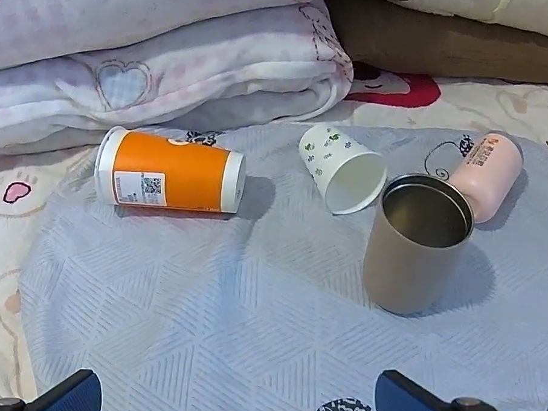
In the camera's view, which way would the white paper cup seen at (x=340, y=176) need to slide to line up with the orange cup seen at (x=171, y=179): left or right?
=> left
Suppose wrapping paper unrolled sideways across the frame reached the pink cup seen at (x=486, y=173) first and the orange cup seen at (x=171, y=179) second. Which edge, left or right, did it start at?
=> right
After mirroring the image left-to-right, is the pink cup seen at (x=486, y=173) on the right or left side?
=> left
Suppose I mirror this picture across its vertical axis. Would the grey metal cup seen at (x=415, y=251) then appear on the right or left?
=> left
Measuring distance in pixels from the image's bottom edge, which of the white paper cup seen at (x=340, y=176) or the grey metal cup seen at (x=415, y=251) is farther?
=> the white paper cup
